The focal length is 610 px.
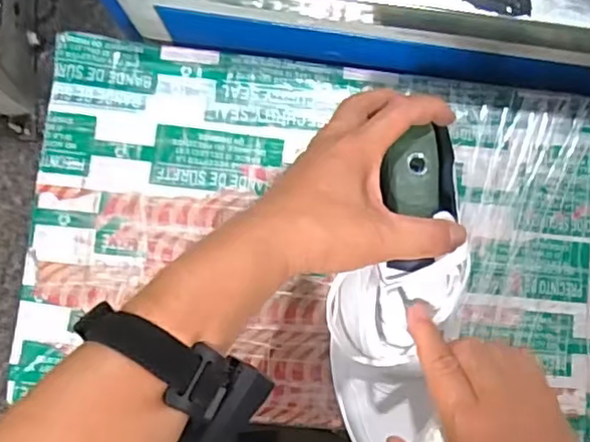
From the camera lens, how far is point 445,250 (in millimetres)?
386

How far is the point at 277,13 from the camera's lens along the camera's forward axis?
0.532m

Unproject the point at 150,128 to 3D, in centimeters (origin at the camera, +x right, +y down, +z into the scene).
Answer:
(-11.9, -7.6, 57.0)

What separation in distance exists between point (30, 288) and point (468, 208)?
37.5cm

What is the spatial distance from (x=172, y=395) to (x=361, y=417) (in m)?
0.192

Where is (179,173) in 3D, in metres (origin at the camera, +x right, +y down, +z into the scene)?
(-0.095, -0.038, 0.561)

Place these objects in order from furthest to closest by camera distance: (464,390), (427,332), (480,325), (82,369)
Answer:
(480,325)
(427,332)
(464,390)
(82,369)

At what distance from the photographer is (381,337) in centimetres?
43.7

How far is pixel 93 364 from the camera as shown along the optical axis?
30.7 cm

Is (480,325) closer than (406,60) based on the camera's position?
Yes

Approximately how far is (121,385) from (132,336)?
0.123 feet

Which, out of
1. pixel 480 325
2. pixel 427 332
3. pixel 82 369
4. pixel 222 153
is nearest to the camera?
pixel 82 369

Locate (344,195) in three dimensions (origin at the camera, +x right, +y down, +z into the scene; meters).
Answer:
(0.032, -0.014, 0.377)

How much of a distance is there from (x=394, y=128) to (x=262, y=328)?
0.216 metres

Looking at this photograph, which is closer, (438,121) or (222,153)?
(438,121)

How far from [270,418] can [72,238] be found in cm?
22.5

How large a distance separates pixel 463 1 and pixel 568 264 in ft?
0.777

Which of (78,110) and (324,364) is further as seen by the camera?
(78,110)

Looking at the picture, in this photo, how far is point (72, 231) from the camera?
55.8 cm

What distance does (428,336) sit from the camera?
38.8 cm

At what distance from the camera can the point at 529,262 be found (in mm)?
514

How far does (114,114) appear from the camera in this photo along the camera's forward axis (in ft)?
1.889

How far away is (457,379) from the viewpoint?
1.181 feet
